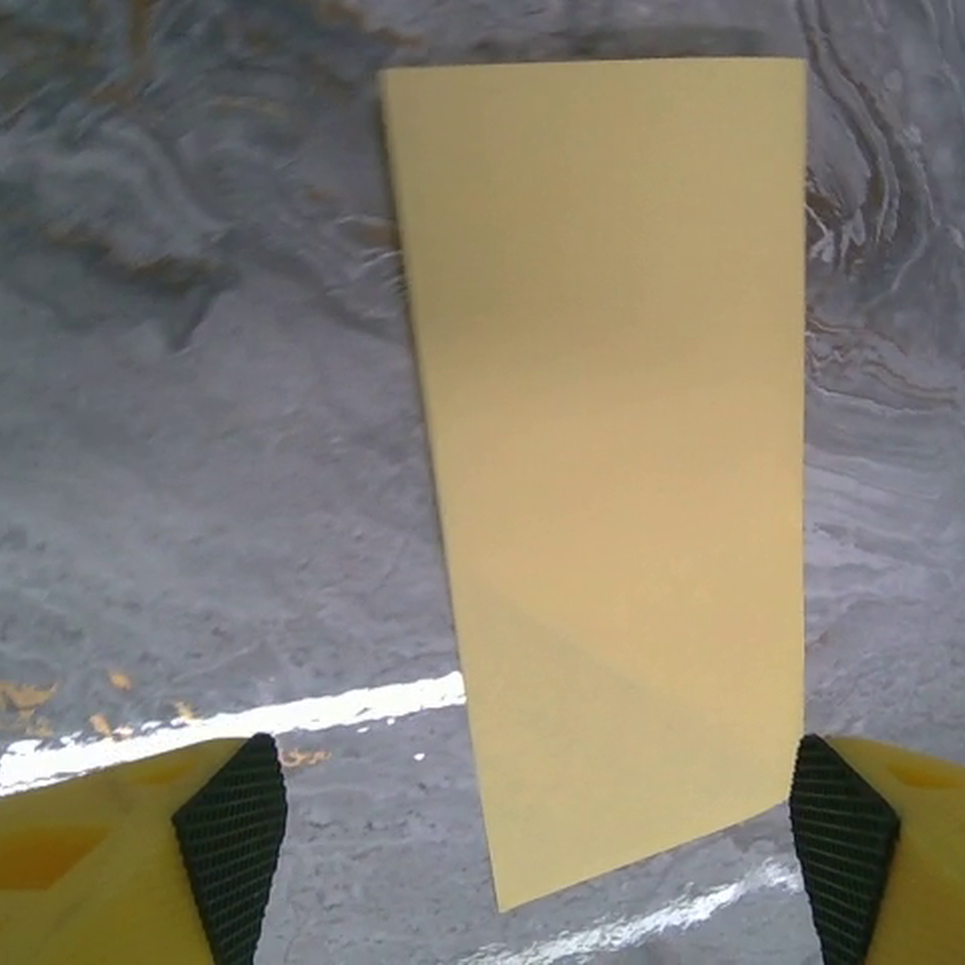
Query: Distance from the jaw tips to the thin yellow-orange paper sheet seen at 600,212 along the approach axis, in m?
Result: Roughly 0.112 m.
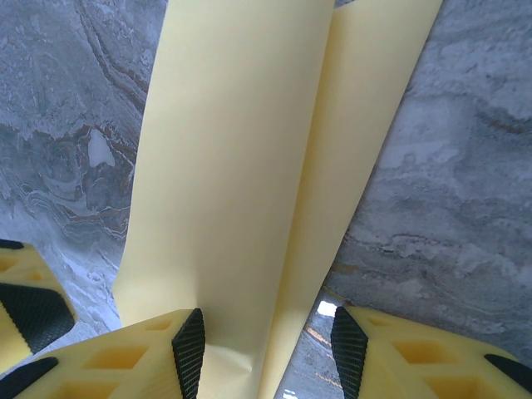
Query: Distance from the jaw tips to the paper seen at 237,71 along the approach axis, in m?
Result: Roughly 0.033 m.
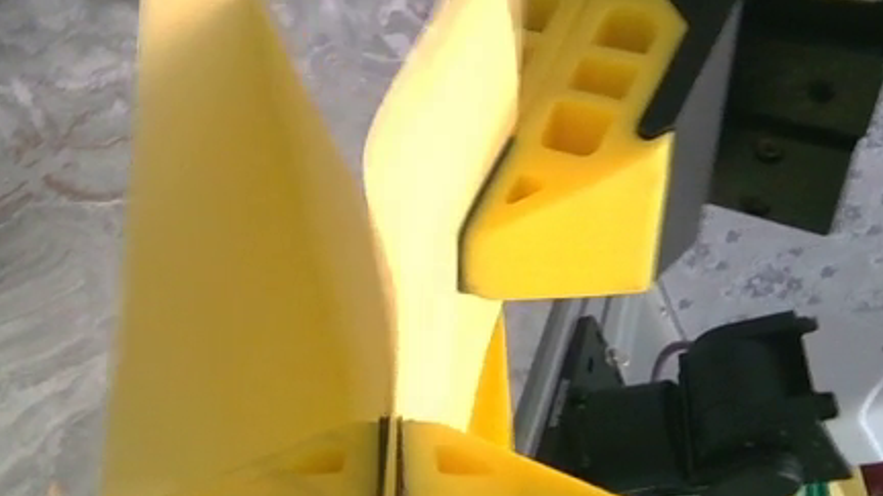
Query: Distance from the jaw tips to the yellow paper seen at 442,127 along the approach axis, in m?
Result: Roughly 0.042 m.
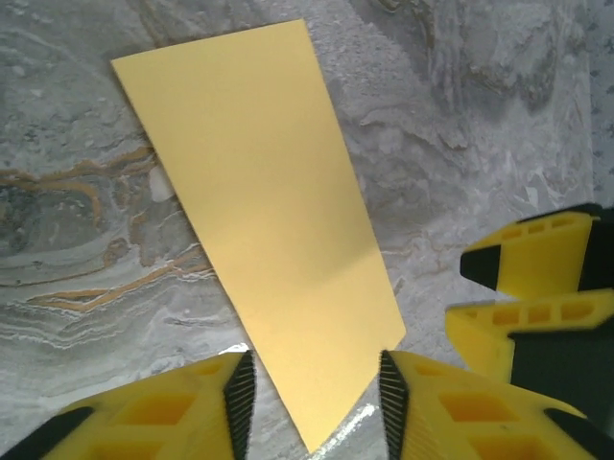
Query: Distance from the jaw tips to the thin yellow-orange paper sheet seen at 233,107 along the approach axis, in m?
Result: Roughly 0.094 m.
